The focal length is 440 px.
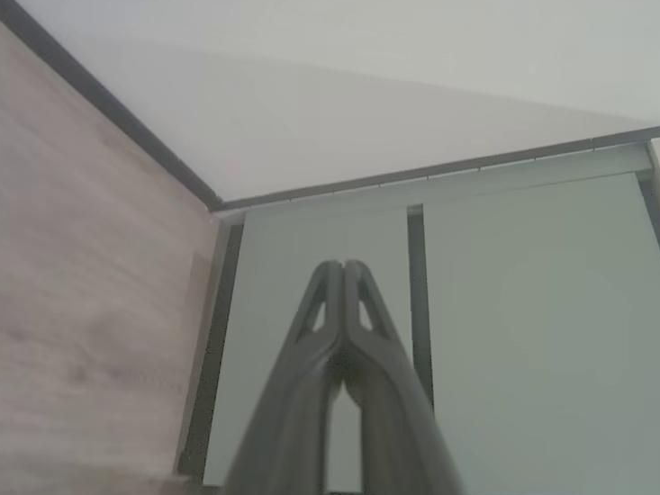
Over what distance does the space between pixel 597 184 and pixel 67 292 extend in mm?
878

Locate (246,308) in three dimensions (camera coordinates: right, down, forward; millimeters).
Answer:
(-166, 121, 889)

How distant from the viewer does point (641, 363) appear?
23.02 inches

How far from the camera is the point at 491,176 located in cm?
80.3

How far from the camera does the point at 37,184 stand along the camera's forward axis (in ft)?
2.224

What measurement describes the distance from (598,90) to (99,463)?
0.961 meters

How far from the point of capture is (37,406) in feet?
2.041

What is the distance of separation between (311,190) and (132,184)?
34.9 cm

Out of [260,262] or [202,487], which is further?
[260,262]

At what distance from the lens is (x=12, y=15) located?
0.655m

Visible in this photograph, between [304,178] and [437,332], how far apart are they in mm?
420

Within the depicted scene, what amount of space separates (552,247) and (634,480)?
34.8 cm

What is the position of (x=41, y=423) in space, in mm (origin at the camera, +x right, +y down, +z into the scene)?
(-404, 247, 625)

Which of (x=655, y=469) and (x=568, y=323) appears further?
(x=568, y=323)

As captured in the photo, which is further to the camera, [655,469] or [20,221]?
[20,221]

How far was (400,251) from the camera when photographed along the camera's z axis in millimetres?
811

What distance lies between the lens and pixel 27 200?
659mm

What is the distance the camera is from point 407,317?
75.4 cm

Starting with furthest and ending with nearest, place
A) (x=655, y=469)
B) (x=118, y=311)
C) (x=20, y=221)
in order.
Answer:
(x=118, y=311)
(x=20, y=221)
(x=655, y=469)

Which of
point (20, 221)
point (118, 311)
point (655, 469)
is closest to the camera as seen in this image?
point (655, 469)

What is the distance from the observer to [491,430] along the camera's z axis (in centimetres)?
62.8

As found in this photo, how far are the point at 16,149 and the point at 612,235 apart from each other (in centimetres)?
91.5

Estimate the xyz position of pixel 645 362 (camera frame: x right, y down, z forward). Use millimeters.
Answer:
(443, 161, 583)
